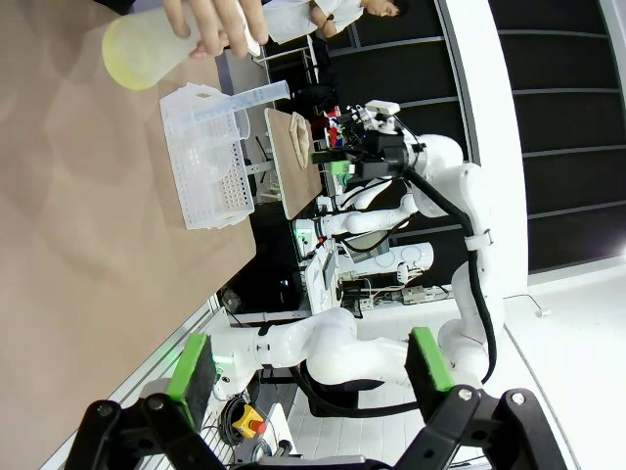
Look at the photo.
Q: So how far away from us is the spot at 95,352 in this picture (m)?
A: The depth is 0.387 meters.
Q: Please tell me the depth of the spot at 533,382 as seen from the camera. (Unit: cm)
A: 285.4 centimeters, roughly.
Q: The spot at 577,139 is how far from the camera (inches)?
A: It's roughly 156.5 inches from the lens.
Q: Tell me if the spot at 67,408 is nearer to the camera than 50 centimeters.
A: yes
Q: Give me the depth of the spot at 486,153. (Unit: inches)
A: That's 168.5 inches.
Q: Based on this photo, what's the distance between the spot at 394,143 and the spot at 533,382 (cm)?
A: The distance is about 340.9 centimeters.
